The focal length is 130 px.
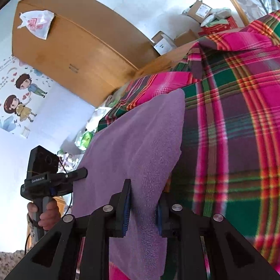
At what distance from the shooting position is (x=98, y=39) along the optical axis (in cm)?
69.6

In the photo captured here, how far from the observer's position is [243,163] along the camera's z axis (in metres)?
0.103

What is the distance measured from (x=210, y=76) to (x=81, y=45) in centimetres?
99.4

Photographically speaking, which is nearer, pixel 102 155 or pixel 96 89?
pixel 102 155

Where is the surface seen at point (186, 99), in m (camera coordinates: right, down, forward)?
(0.080, -0.072, 0.214)

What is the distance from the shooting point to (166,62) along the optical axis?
365 millimetres

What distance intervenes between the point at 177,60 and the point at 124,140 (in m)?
0.309

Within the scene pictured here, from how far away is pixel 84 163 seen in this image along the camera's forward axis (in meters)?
0.226

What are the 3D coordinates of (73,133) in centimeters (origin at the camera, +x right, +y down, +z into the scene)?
(-72.9, -7.7, 132.0)

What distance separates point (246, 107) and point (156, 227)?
165 millimetres

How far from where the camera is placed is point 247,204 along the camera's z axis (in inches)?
3.16

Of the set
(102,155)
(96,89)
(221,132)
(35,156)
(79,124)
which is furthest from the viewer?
(79,124)

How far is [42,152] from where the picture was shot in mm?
233

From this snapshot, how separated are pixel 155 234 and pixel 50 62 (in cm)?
148.3

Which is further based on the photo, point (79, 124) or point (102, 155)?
point (79, 124)

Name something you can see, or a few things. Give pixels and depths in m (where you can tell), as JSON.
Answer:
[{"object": "wooden cabinet", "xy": [75, 51], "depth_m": 0.792}, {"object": "plaid blanket", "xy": [252, 128], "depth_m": 0.108}, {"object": "white plastic bag", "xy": [35, 23]}]

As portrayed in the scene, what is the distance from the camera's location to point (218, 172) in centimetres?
12.1

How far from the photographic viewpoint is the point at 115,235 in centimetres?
6.2
